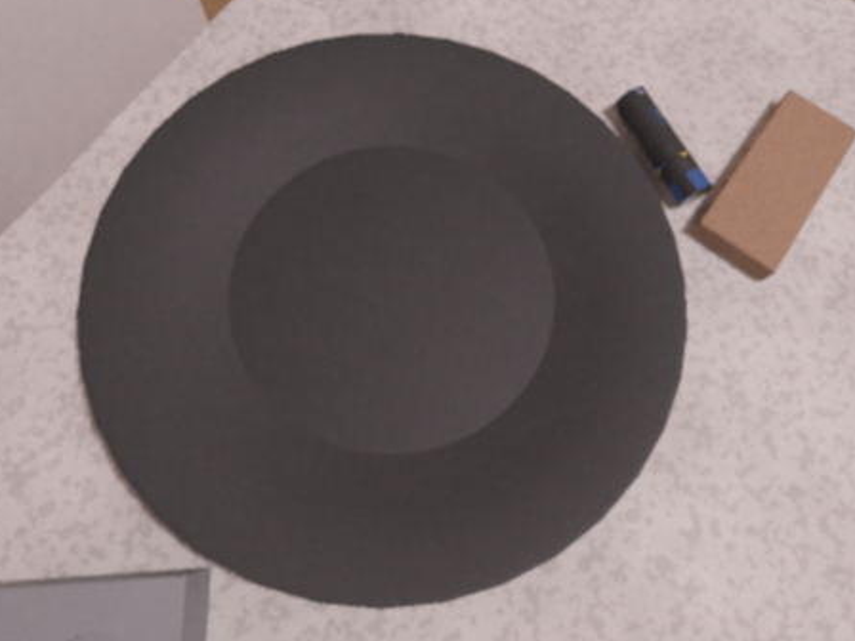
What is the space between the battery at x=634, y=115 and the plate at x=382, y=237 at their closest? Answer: 2.0 cm.
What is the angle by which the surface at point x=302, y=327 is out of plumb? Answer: 90 deg.
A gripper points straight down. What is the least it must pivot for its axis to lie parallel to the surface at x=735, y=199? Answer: 90 deg.
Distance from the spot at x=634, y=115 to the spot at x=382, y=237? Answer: 14.5 cm.
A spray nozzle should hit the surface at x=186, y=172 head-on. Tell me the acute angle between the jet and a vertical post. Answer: 21 deg.
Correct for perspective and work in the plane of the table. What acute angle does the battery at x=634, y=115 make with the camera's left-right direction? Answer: 64 deg.
